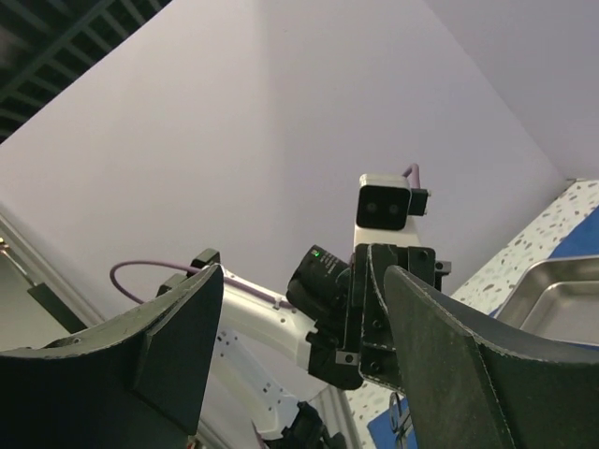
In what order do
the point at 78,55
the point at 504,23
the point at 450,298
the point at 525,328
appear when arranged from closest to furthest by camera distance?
the point at 450,298, the point at 525,328, the point at 504,23, the point at 78,55

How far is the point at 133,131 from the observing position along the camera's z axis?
0.797m

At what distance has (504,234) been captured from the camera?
0.878m

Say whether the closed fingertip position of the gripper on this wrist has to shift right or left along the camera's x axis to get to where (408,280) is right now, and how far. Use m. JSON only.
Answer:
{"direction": "right", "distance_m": 0.035}

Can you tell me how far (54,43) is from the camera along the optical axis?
2.253 m

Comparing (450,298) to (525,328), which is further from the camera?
(525,328)

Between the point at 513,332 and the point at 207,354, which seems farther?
the point at 207,354

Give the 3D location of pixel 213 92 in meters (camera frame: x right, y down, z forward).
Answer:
(-0.204, -0.303, 0.804)

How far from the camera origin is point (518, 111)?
840mm

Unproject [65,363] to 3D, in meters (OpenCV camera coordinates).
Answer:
(-0.035, 0.019, 0.053)

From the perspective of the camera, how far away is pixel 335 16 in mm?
812

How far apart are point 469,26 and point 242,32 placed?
48.8cm

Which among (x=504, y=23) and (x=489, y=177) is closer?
(x=504, y=23)

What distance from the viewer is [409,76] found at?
0.835m

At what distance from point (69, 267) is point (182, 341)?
865 millimetres

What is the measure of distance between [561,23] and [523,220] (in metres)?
0.430

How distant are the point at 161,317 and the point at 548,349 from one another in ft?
0.274

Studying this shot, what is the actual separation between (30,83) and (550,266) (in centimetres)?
298.6

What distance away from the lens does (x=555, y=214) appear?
77.2cm

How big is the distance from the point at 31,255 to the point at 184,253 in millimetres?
321

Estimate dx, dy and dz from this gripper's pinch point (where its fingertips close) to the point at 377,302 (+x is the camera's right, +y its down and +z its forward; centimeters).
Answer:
(5.4, 3.6, 12.6)

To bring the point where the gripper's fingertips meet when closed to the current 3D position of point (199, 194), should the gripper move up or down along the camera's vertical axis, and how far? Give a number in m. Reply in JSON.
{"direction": "up", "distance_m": 0.098}

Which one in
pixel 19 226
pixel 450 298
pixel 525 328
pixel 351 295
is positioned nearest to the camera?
pixel 450 298

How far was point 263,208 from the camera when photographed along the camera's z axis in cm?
83.1

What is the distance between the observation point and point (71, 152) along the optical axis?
79.0 cm

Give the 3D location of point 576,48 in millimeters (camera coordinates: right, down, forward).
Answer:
(459, -311, 620)

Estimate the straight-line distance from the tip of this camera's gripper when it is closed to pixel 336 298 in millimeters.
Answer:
215
